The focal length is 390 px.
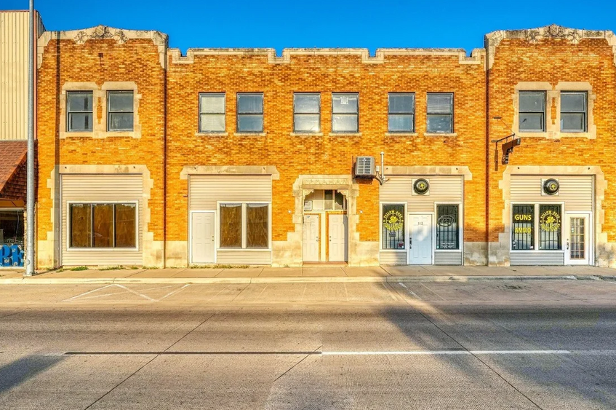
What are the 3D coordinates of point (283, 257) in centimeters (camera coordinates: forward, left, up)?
(1563, 99, -210)

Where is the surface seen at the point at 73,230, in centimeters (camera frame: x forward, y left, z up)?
(1576, 942, -102)

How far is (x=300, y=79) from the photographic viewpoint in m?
15.7

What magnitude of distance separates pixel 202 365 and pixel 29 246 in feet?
37.2

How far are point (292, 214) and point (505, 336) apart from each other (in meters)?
9.77

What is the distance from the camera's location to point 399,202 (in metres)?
15.7

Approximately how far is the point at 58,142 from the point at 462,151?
16088 millimetres

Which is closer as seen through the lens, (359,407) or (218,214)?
(359,407)

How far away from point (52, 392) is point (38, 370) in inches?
39.4

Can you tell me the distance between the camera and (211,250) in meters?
15.8

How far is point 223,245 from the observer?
15794 millimetres

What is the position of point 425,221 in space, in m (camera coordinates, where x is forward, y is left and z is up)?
(15.77, -4.77, -0.68)

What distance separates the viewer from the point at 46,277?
13.4m

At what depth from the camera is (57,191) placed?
51.1 feet

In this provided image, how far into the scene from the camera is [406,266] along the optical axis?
15309 millimetres

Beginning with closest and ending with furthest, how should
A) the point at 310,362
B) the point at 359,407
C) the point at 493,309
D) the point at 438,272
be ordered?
the point at 359,407 → the point at 310,362 → the point at 493,309 → the point at 438,272

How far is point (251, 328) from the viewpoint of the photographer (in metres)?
7.72

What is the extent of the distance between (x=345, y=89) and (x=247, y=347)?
11814 mm

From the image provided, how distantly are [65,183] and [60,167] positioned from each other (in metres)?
0.65

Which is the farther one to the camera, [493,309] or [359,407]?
[493,309]

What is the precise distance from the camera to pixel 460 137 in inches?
612

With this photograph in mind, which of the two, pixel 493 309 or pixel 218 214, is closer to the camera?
pixel 493 309

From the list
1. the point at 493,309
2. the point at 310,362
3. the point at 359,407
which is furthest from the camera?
the point at 493,309
